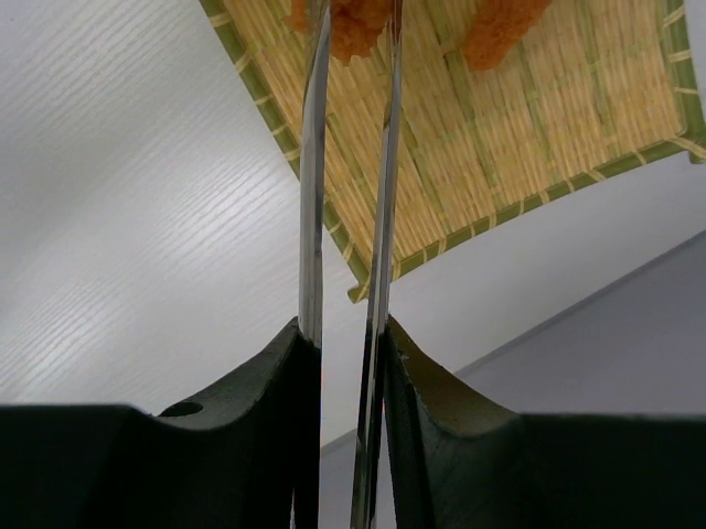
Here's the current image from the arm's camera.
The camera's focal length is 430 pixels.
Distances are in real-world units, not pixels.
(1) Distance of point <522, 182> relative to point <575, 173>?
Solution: About 31 mm
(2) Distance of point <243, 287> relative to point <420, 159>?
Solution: About 135 mm
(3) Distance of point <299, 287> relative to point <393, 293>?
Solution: About 63 mm
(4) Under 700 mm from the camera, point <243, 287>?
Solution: Yes
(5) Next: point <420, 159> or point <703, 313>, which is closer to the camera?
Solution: Point <420, 159>
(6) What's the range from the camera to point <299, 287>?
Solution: About 273 mm
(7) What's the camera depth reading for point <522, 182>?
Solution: About 253 mm
